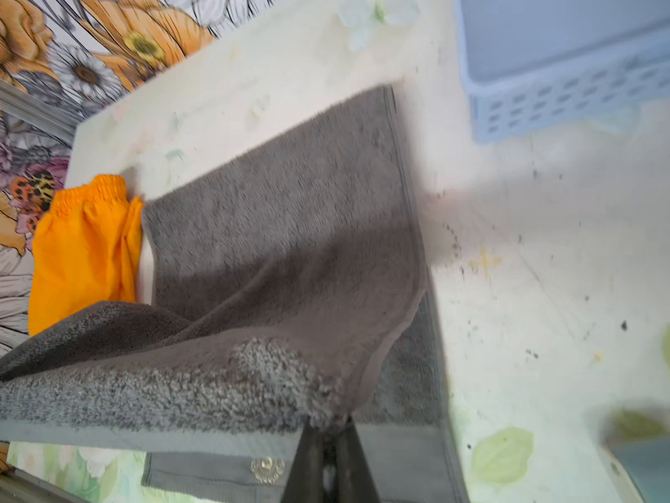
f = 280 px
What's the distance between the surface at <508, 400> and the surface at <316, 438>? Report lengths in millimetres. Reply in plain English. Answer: The segment joining the surface at <508, 400> and the surface at <316, 438> has a length of 208 mm.
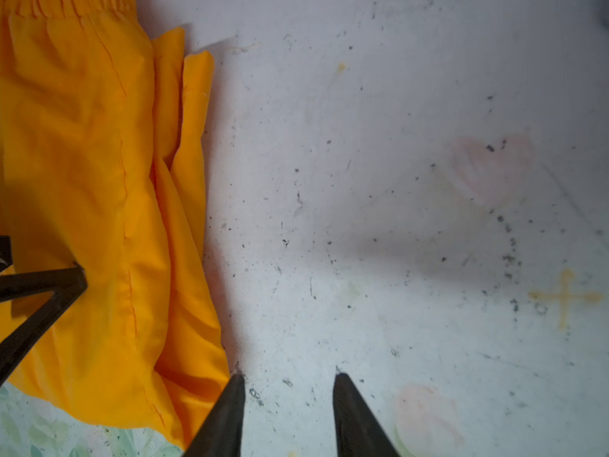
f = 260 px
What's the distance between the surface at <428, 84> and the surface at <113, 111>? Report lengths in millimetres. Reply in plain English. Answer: The segment joining the surface at <428, 84> and the surface at <113, 111> has a length of 174 mm.
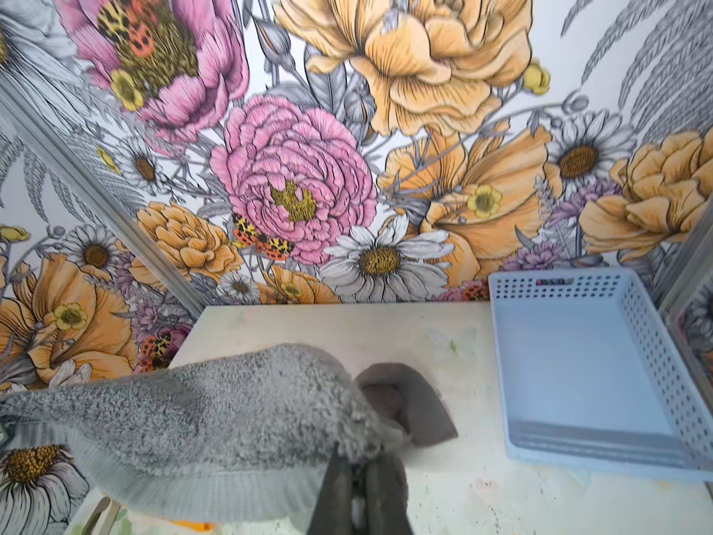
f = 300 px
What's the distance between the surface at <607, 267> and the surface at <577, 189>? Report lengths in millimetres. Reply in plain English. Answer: The segment joining the surface at <607, 267> and the surface at <577, 189> has a length of 195 mm.
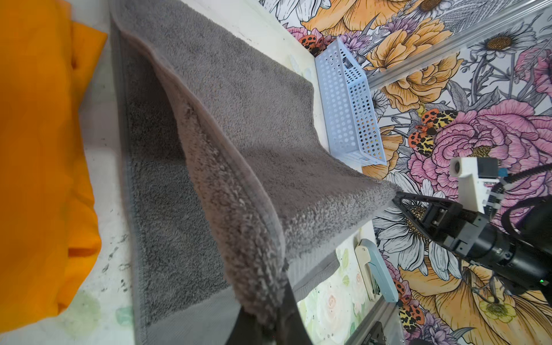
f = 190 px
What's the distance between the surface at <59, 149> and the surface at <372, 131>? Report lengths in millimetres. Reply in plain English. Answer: The segment joining the surface at <59, 149> and the surface at <372, 131> has a length of 771 mm.
